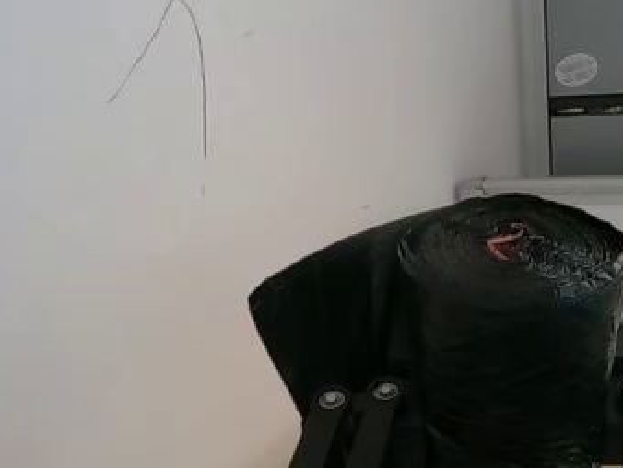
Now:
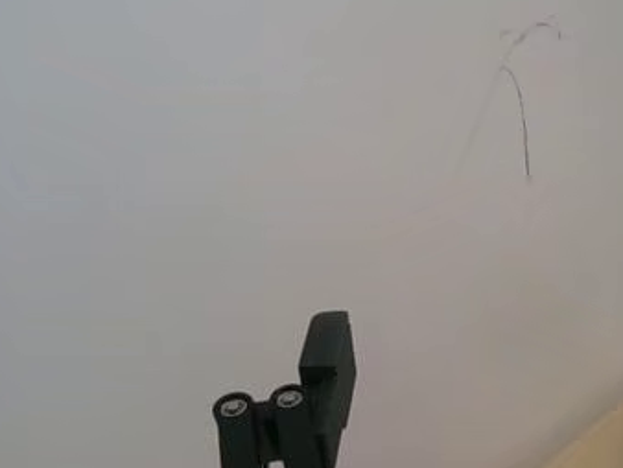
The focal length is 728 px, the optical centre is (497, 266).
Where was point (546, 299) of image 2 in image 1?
[223, 307]
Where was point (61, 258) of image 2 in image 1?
out of view
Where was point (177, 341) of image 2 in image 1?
out of view
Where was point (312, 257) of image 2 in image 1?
out of view
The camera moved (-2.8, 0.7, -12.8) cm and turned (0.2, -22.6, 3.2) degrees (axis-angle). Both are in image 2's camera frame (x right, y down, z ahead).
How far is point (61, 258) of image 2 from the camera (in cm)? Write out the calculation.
Match in image 1: out of view, so can't triangulate
Depth by eye: about 38.0 cm
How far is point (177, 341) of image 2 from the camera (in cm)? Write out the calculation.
Match in image 1: out of view, so can't triangulate
Depth by eye: about 43.2 cm
